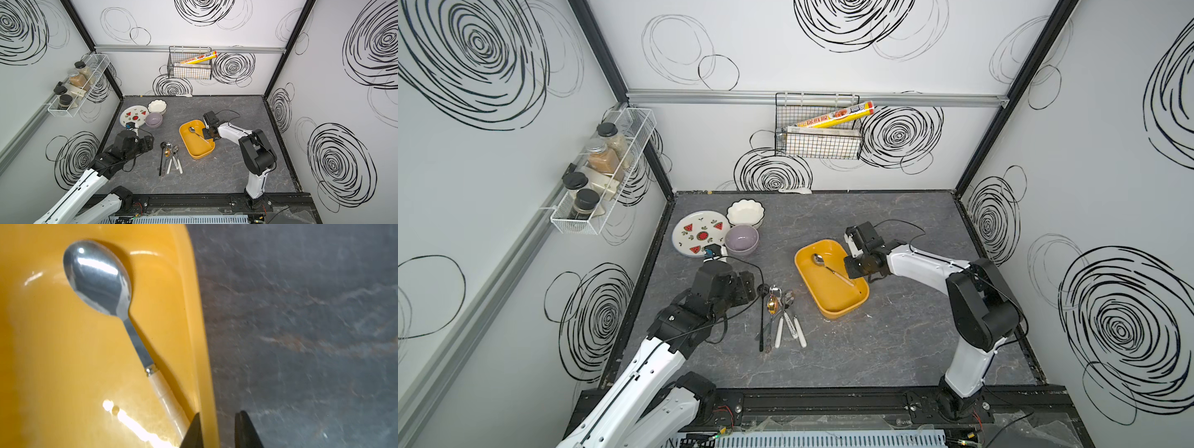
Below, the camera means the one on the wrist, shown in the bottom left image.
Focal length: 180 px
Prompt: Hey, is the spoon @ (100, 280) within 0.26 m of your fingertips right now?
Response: yes

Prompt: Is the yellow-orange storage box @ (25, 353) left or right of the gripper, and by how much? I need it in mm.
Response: left by 145 mm

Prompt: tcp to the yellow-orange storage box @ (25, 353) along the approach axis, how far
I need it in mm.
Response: approximately 43 mm

